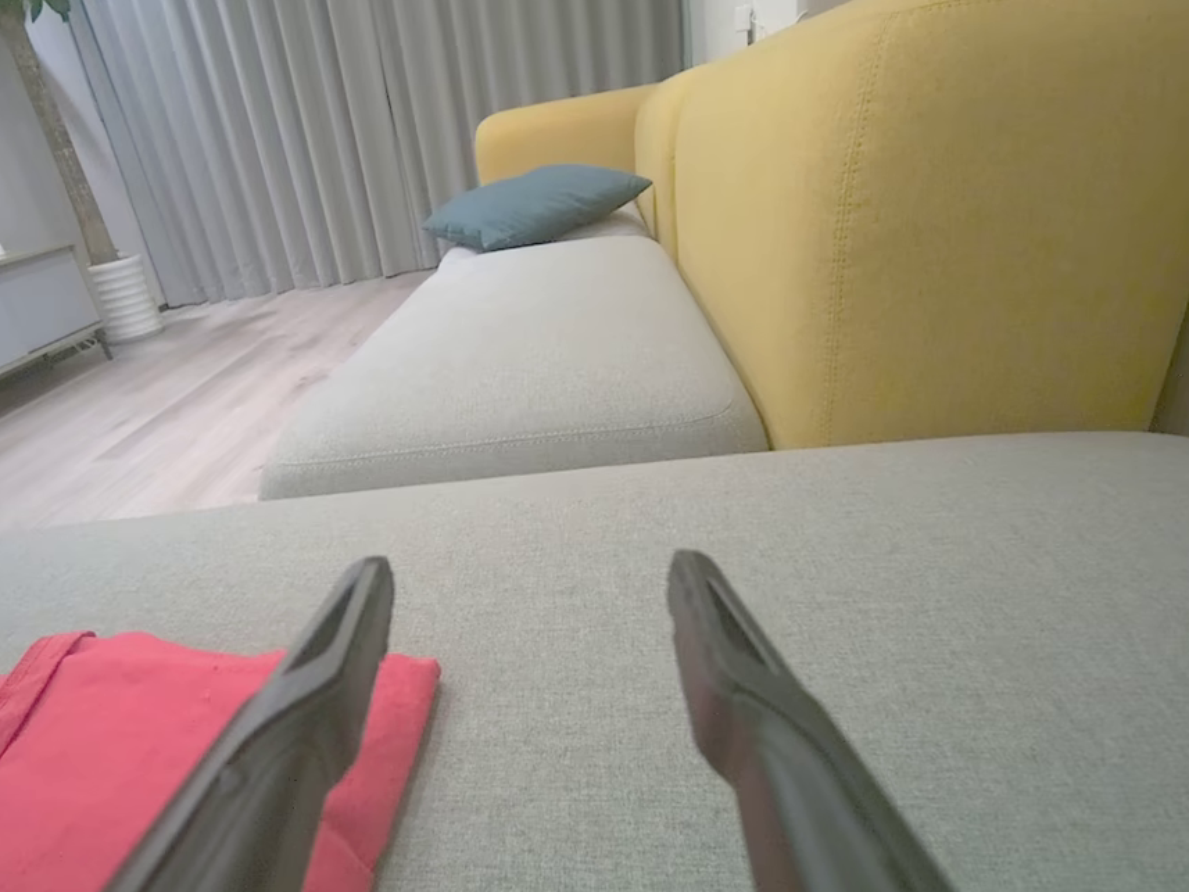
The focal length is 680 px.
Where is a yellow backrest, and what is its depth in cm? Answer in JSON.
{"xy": [937, 172], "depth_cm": 49.7}
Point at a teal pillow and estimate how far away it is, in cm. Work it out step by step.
Pixel: (523, 211)
Edge pixels: (439, 237), (635, 175)
Apparent size = √((635 − 439)² + (237 − 175)²) = 206 px
True size ≈ 53.3 cm
Depth = focal length × true size ÷ apparent size = 680 × 53.3 ÷ 206 = 175.9 cm
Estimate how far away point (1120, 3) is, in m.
0.441
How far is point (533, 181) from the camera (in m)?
1.814
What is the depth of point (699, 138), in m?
1.149
